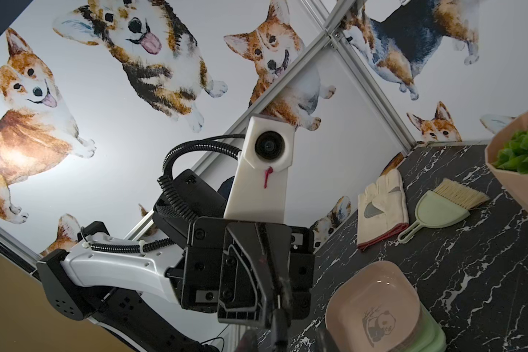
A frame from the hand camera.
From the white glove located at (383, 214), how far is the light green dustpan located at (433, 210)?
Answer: 12.6 centimeters
